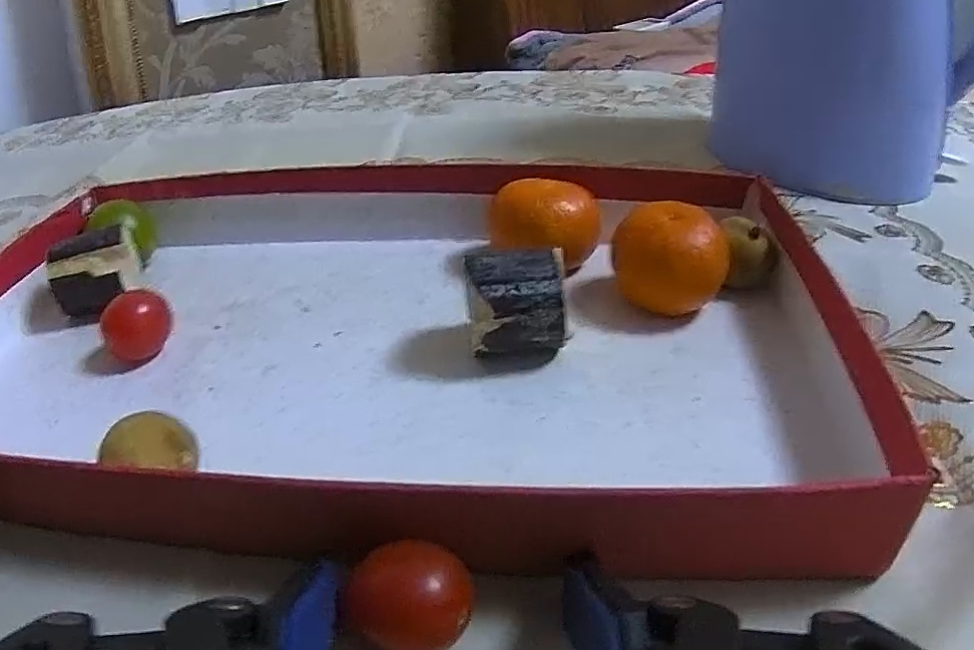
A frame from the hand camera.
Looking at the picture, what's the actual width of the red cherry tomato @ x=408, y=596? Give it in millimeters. ~25 mm
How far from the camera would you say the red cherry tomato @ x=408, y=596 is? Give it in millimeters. ~135 mm
